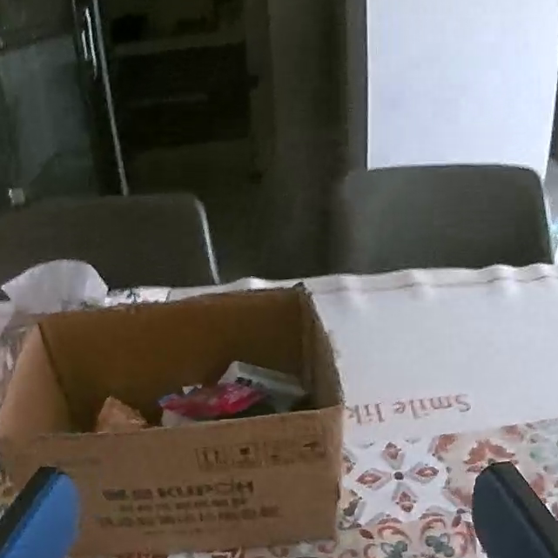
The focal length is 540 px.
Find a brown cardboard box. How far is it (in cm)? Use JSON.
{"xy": [252, 481], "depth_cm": 35.2}
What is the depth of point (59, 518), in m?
0.104
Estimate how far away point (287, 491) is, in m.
0.363
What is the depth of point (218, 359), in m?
0.472
